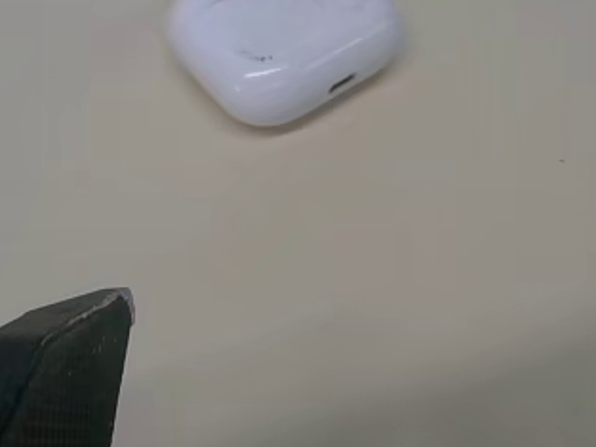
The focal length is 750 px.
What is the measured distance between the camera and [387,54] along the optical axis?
0.575 feet

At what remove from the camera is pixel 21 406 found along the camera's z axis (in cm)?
6.8

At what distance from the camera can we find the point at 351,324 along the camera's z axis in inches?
5.47

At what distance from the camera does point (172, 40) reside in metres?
0.17

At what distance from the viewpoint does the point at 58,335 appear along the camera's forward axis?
0.08 m

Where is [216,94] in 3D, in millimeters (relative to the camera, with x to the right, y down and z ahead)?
(-18, -28, 167)

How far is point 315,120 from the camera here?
0.576 ft

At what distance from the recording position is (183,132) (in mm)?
174

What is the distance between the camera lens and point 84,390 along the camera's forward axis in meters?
0.08

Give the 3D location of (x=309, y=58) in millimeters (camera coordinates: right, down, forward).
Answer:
(3, -36, 166)

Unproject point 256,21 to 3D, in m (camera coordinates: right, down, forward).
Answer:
(-0.009, -0.045, 0.169)

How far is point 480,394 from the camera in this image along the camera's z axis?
119 millimetres
